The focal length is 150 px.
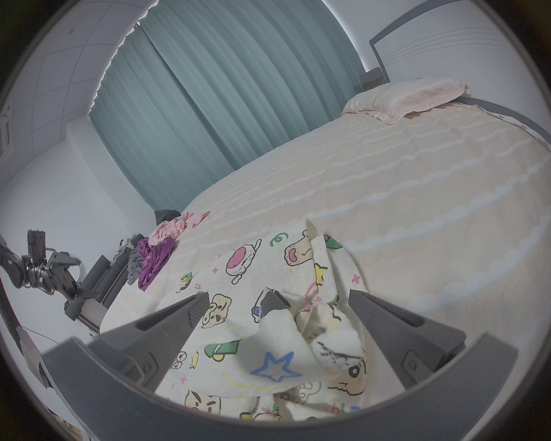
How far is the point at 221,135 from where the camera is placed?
1325mm

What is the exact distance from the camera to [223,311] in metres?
0.150

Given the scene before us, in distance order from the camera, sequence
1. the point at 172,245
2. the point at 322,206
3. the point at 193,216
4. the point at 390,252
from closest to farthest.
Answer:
1. the point at 390,252
2. the point at 322,206
3. the point at 172,245
4. the point at 193,216

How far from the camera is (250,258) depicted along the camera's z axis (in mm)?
166

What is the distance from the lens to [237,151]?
1.419 meters

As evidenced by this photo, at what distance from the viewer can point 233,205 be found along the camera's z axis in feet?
1.616

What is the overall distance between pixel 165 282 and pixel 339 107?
168.7 centimetres

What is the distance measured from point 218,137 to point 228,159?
25.3cm

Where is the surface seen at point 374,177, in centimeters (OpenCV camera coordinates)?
(16.9, -7.5, 22.0)

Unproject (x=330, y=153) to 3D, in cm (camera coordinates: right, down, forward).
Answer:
(16.0, -19.4, 39.3)

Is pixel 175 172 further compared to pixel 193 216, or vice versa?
pixel 175 172

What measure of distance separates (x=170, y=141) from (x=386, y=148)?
200.6 centimetres

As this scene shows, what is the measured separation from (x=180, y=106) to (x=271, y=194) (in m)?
1.649

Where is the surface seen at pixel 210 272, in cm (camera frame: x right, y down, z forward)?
(-8.5, 6.7, 18.1)

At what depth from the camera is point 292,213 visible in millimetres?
271

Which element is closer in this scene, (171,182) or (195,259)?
(195,259)

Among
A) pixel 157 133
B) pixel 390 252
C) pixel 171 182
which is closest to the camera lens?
pixel 390 252

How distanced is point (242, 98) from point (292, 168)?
119.0 cm

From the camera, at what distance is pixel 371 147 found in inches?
11.69

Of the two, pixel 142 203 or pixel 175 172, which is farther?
pixel 142 203

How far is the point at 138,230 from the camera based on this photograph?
1.789 meters

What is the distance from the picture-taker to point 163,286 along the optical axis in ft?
1.088

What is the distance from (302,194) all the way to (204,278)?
0.234m
